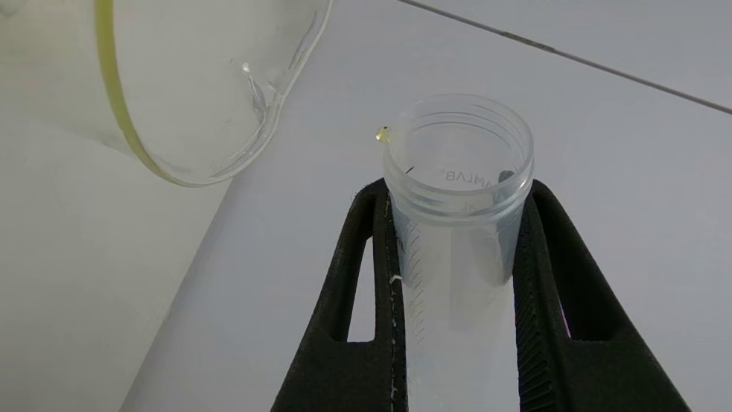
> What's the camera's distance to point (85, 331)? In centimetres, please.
I'd estimate 26.7 centimetres.
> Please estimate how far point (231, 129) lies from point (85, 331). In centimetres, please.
Around 15.0 centimetres.
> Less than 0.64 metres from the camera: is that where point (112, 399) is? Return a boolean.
true
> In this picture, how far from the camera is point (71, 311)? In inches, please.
Maybe 9.9 inches.
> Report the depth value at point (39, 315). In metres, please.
Around 0.230 metres.
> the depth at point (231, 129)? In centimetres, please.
Roughly 34.1 centimetres.
